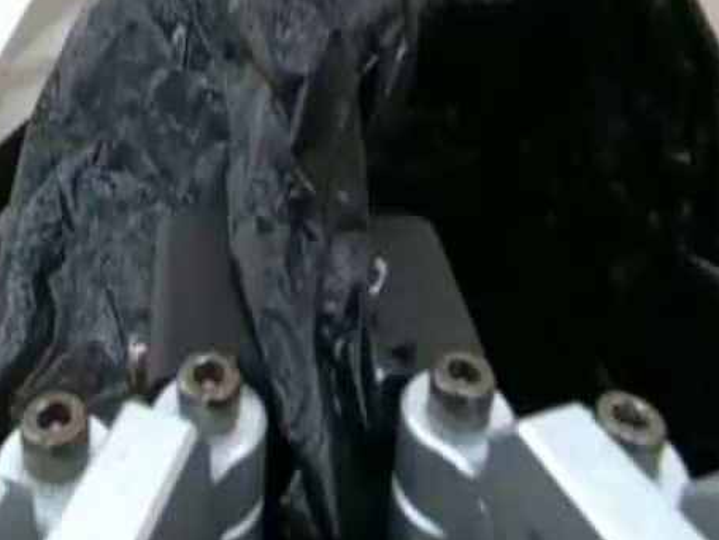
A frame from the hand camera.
Pixel (310, 207) is at a depth of 11.2 cm.
Seen from the camera, pixel (637, 526) lies at a depth of 7.7 cm.
Ranking pixel (553, 189) and pixel (249, 366) by depth, the farther comes out as pixel (553, 189).
Along the camera's viewing axis, pixel (559, 205) is 17.6 cm out.
Relative to the camera, pixel (426, 475) sits at a depth of 9.4 cm.
Taking depth into account, pixel (426, 475) and pixel (559, 205) are 9.3 cm apart.
